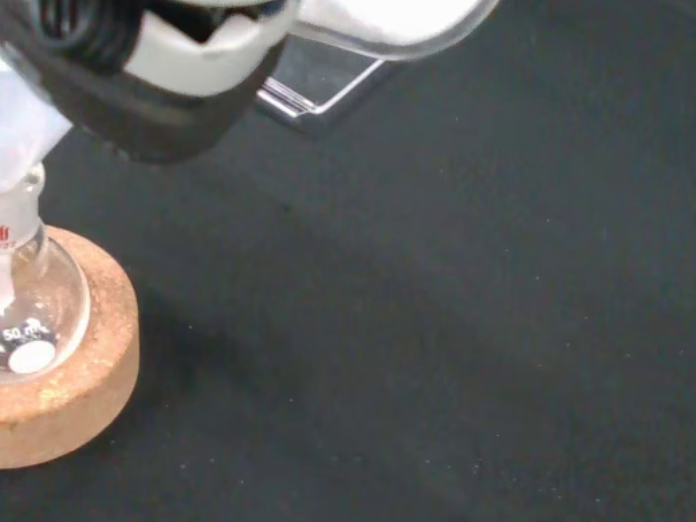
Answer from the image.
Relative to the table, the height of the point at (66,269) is 0.043 m.
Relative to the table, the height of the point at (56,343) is 0.035 m.
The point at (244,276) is 0.000 m above the table.
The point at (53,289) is 0.044 m above the table.
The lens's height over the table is 0.249 m.
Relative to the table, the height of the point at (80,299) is 0.036 m.
